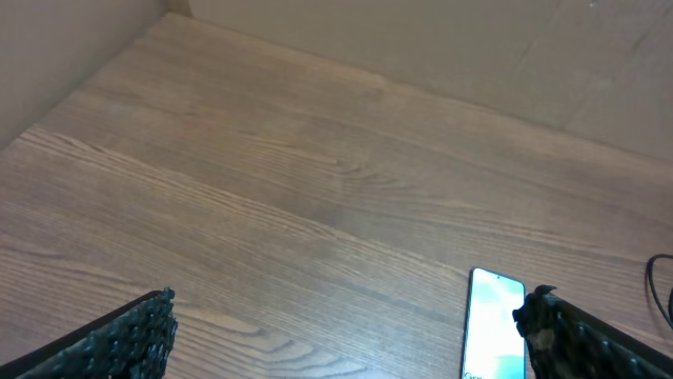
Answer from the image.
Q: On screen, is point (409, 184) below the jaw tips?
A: no
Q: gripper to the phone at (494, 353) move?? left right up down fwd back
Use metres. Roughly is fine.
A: 0.20 right, 0.30 down, 0.22 forward
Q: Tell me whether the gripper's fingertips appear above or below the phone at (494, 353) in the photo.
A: above
